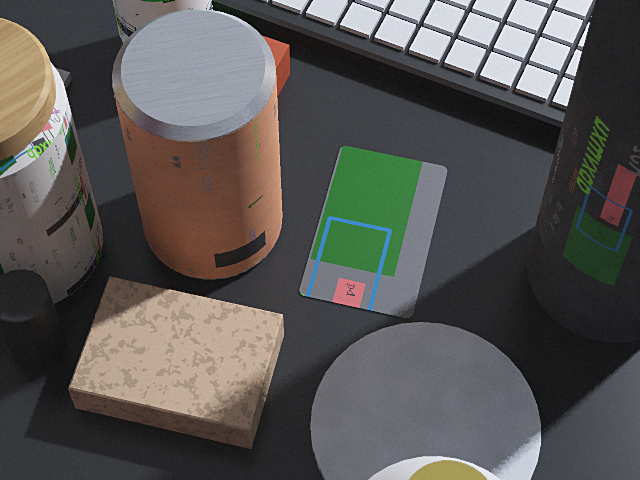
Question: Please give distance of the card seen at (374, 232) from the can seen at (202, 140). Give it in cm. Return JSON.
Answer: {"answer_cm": 14.0}

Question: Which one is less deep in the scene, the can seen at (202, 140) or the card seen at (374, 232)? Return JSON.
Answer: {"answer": "can"}

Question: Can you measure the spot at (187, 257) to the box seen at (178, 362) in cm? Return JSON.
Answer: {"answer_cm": 5.2}

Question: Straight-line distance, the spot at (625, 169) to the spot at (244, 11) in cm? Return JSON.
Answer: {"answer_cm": 26.3}

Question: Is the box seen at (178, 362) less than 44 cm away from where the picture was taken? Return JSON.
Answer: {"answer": false}

